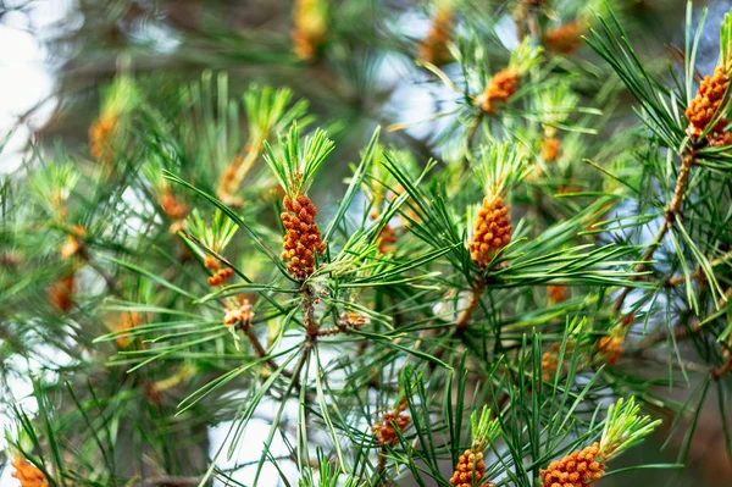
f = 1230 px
Depth check: which is nearer the camera, pixel (x=114, y=210) or the young pine cone seen at (x=300, y=237)? Answer in a sentence.
Of pixel (x=114, y=210) and the young pine cone seen at (x=300, y=237), the one in front from the camera's view is the young pine cone seen at (x=300, y=237).
what is distance of the pine twig seen at (x=666, y=221) to the camera
Use inches. Answer in a sentence.
The distance between the lens and the pine twig seen at (x=666, y=221) is 18 inches.
Pixel (x=588, y=165) is how far from the camera in inches? Answer in a sentence.
From the viewpoint of this photo, pixel (x=588, y=165) is 22 inches away.
need distance the young pine cone seen at (x=300, y=237) to the pine twig seen at (x=666, y=221)
Use inches. Answer in a sentence.
The Euclidean distance from the young pine cone seen at (x=300, y=237) to the pine twig seen at (x=666, y=221) measures 6 inches.
Give me the direct distance from pixel (x=114, y=210) to pixel (x=475, y=79). Use inches. Answer in a sentence.
In the real scene, pixel (x=114, y=210) and pixel (x=475, y=79) are separated by 7 inches, point to point.
Give the depth of pixel (x=566, y=239) relative to the camera. Use inches. Answer in a sentence.
From where the picture was taken, pixel (x=566, y=239) is about 18 inches away.
Quick sanity check: pixel (x=475, y=79) more than 10 inches out from the camera?
yes
What's the length of the vector from pixel (x=588, y=165) to pixel (x=566, y=239) in inches? Answer in a sentence.
A straight line from pixel (x=588, y=165) to pixel (x=566, y=239) would be 5 inches long.
